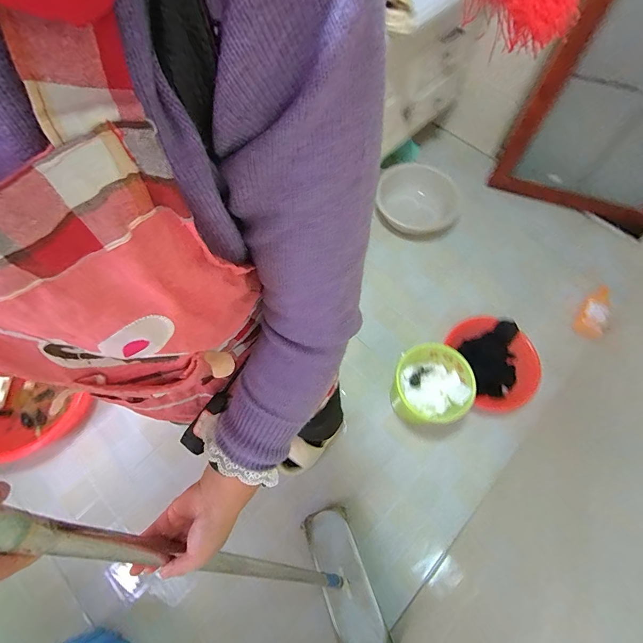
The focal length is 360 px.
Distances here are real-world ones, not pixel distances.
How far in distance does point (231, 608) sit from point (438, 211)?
175.4cm

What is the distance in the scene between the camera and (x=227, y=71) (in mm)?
127

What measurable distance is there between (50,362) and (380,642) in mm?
1111

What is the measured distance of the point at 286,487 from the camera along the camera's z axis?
3.999ft

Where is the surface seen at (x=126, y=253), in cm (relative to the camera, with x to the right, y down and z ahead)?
(-8.0, -2.8, 14.9)

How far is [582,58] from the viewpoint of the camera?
1208 millimetres

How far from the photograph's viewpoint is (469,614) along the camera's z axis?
110.3 cm

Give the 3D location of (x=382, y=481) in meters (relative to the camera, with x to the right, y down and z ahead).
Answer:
(0.215, 0.560, 1.262)

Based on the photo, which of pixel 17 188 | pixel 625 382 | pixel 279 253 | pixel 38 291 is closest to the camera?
pixel 17 188

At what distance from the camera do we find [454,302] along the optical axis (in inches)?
60.24

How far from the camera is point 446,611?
1.120 meters

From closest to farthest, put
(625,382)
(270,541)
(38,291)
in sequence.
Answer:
(38,291), (270,541), (625,382)

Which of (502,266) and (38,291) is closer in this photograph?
(38,291)

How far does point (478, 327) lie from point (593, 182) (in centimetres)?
78.7

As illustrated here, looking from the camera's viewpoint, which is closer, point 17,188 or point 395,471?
point 17,188

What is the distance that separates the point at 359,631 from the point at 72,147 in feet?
4.004

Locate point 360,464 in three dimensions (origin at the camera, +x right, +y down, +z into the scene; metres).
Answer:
(0.137, 0.510, 1.282)

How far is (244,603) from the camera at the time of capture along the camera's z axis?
1.199m

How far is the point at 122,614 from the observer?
44.23 inches

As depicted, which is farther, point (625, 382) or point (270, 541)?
point (625, 382)

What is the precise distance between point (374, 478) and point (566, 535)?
60.1cm

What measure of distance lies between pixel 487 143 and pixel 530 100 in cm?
30.3

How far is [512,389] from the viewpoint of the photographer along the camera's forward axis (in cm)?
132.8
